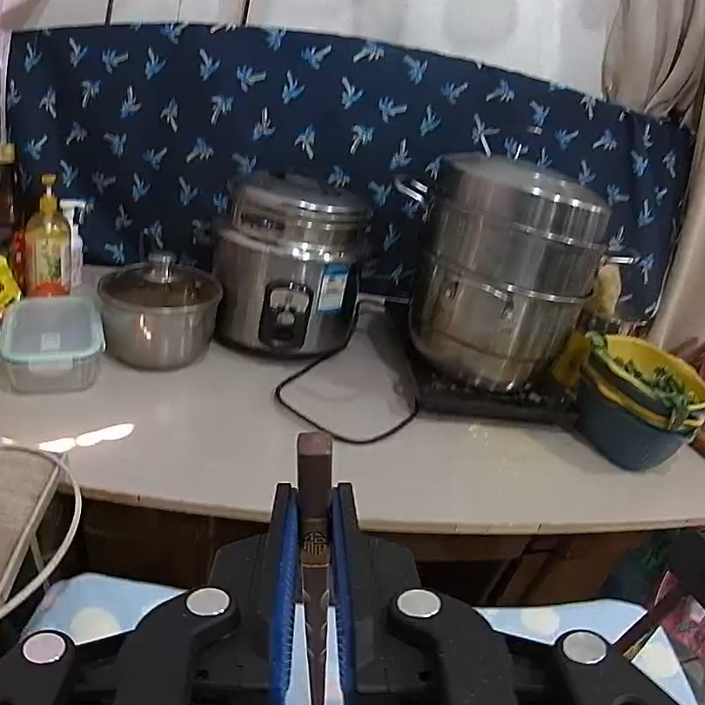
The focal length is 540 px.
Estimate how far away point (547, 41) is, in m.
0.956
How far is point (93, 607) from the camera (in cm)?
44.6
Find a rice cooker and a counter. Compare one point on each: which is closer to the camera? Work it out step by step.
Rice cooker: at (289, 262), depth ≈ 76.5 cm
Counter: at (224, 439), depth ≈ 66.2 cm
Comparison: 66.2 < 76.5
Closer: counter
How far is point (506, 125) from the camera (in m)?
0.935
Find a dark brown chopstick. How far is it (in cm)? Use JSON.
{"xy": [312, 577], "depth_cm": 11.6}
